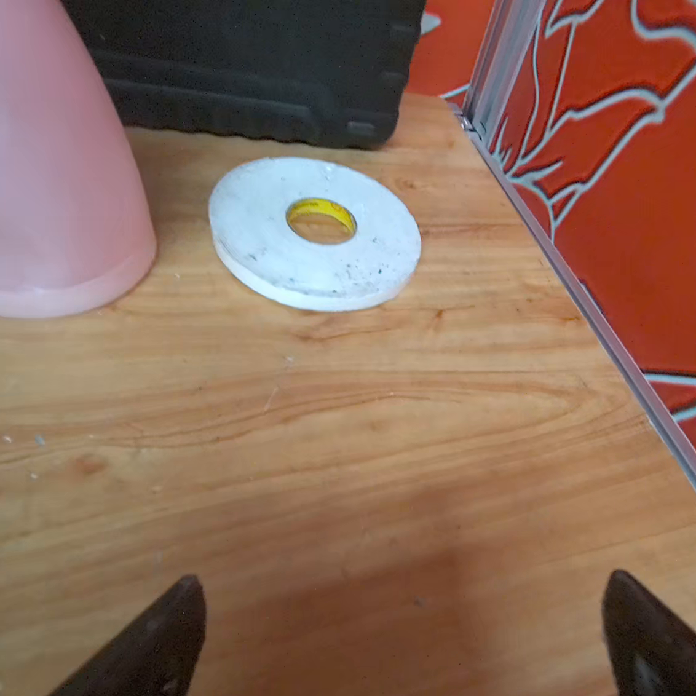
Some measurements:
I need the distance from the fingertips to the tape roll seen at 351,275. Round it.
7in
